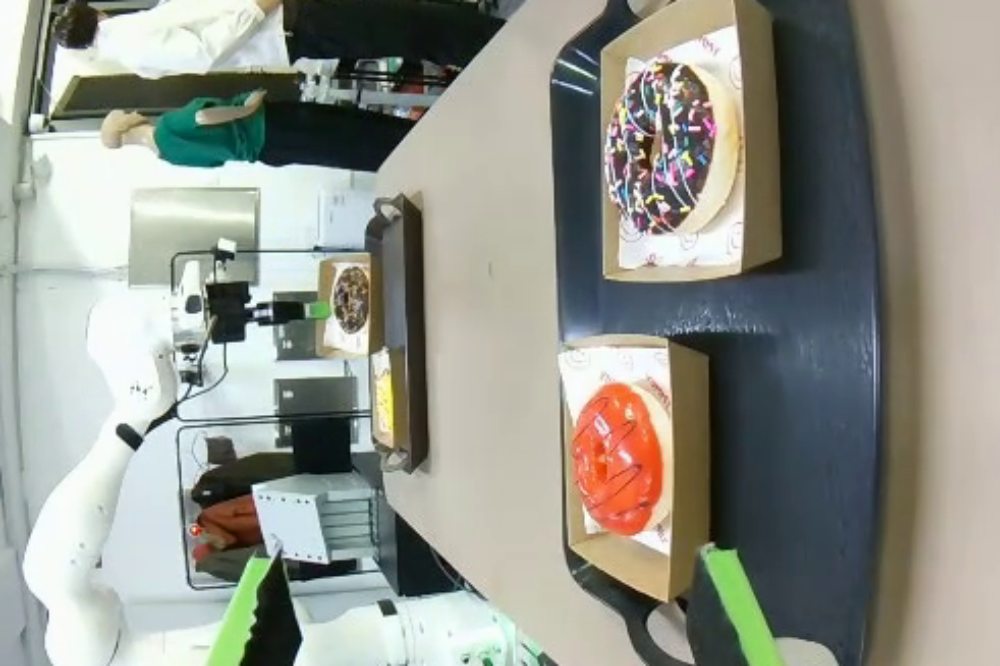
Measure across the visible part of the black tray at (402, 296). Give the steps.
Real span ~ 40.0 cm
Edge pixels: (391, 198), (404, 471)
Apparent span = sqrt((404 - 391)**2 + (471 - 198)**2) = 273 px
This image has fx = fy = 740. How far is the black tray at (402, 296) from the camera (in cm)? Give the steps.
Distance = focal length * real span / apparent span = 740 * 40.0 / 273 = 108.4 cm
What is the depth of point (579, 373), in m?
0.478
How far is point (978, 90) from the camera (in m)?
0.222
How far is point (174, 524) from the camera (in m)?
4.167
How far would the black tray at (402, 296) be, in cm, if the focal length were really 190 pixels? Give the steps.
Distance = focal length * real span / apparent span = 190 * 40.0 / 273 = 27.8 cm
